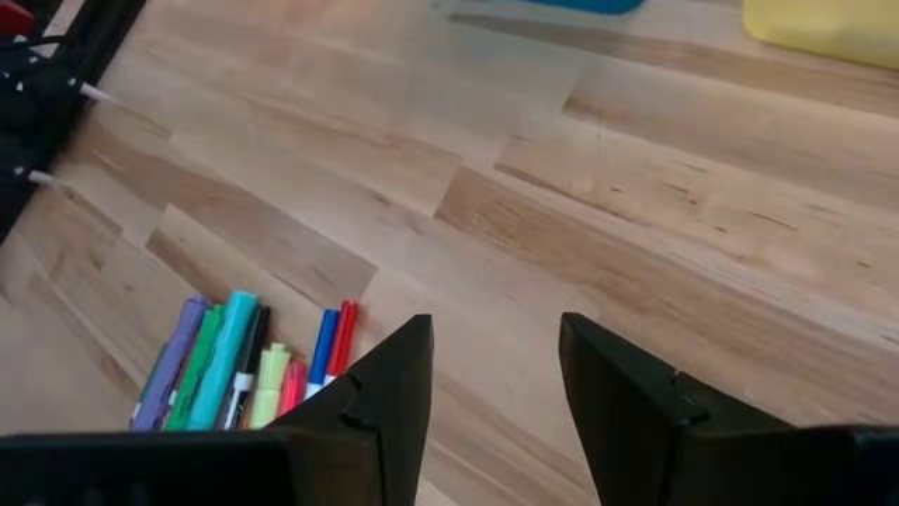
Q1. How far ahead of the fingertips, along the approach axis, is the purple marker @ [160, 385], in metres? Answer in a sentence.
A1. Along where the gripper points, the separation between its tips and the purple marker @ [160, 385] is 0.184 m.

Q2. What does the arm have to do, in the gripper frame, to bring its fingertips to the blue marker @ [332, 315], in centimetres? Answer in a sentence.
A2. Using the gripper's own axes, the move from the fingertips to the blue marker @ [332, 315] is 9.1 cm left, 8.6 cm down and 16.7 cm forward.

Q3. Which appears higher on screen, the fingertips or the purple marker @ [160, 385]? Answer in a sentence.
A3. In the picture, the fingertips appear higher than the purple marker @ [160, 385].

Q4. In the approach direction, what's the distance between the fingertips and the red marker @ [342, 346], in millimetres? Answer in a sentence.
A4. In the gripper's forward direction, the gap from the tips to the red marker @ [342, 346] measures 155 mm.

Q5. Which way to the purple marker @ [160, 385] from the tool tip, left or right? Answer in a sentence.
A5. With the gripper as reference, the purple marker @ [160, 385] sits to the left.

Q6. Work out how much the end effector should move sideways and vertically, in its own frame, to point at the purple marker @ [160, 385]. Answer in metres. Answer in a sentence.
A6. The alignment correction needed for the purple marker @ [160, 385] in the gripper's own frame is 0.230 m left and 0.155 m down.

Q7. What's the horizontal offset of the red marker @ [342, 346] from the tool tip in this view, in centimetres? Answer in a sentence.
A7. To line the gripper up with the red marker @ [342, 346], it needs to move 8.3 cm left.

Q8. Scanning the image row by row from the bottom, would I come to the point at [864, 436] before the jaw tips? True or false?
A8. True.

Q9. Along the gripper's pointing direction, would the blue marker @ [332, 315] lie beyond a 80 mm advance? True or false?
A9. True

